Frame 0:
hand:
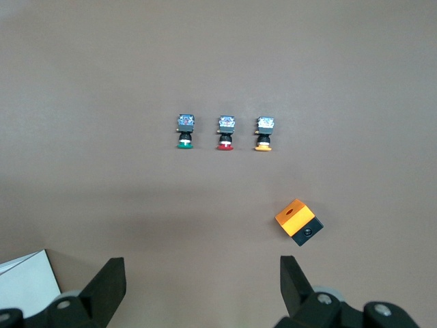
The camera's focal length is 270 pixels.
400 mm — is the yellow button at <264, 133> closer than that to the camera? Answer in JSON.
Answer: {"answer": false}
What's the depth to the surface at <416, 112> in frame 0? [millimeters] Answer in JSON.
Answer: {"answer_mm": 636}
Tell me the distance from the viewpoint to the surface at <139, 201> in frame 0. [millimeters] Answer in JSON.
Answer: {"answer_mm": 660}
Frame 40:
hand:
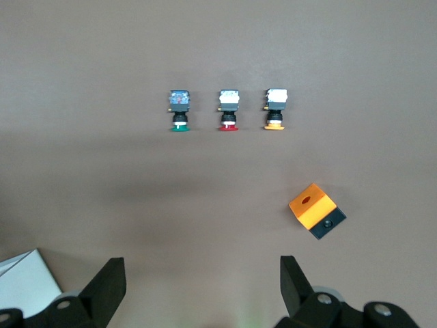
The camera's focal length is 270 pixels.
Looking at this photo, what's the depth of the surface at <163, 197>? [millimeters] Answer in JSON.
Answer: {"answer_mm": 581}
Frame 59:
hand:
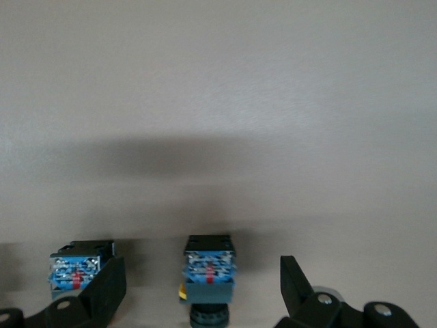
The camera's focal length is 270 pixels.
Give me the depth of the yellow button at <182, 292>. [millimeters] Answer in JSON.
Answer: {"answer_mm": 189}
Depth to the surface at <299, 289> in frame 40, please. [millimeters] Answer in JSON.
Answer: {"answer_mm": 115}
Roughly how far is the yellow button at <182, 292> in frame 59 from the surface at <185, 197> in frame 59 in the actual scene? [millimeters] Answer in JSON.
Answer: {"answer_mm": 68}
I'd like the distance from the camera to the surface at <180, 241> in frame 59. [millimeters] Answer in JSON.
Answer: {"answer_mm": 209}
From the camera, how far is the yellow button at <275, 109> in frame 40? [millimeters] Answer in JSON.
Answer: {"answer_mm": 518}
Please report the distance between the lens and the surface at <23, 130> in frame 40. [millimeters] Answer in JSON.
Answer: {"answer_mm": 550}
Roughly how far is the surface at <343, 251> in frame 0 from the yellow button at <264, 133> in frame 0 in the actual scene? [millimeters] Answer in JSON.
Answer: {"answer_mm": 362}
